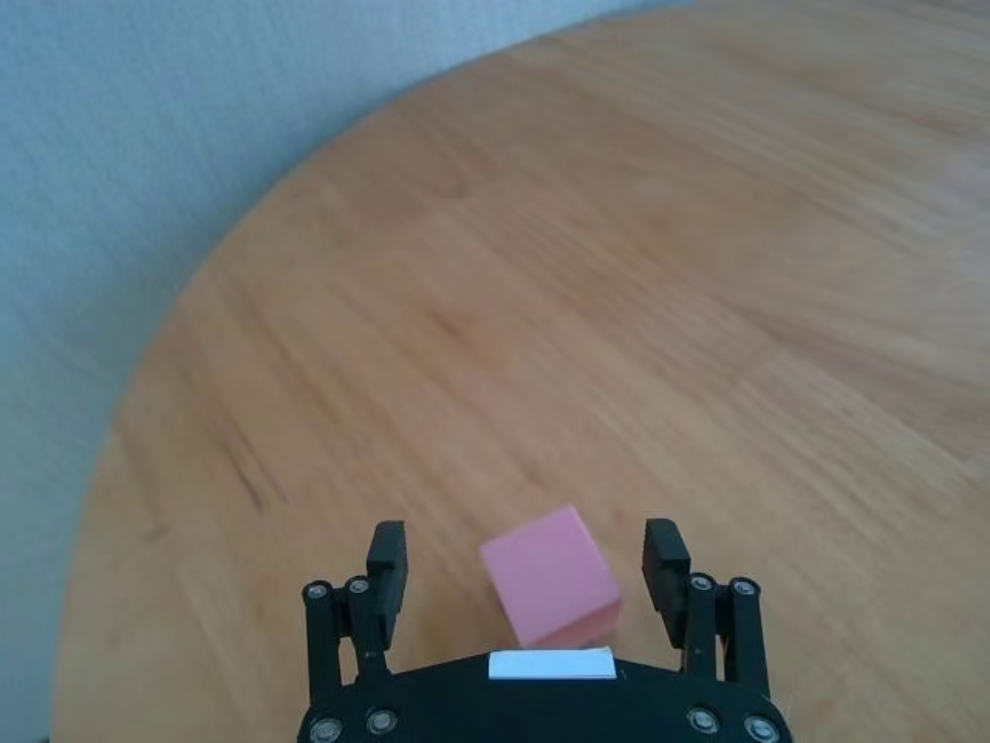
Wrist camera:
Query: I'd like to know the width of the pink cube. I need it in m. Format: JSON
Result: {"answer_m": 0.030}
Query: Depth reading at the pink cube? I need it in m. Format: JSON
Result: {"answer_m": 0.165}
